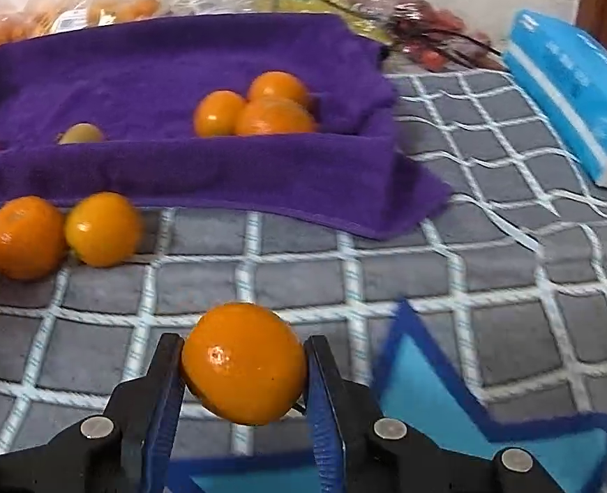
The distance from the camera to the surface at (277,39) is 33 centimetres.
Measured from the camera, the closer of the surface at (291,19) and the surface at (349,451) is the surface at (349,451).
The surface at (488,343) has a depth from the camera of 16 centimetres.
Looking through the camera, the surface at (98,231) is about 17 centimetres away.
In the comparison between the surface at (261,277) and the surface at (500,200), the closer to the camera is the surface at (261,277).
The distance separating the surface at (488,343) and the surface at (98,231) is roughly 17 centimetres.
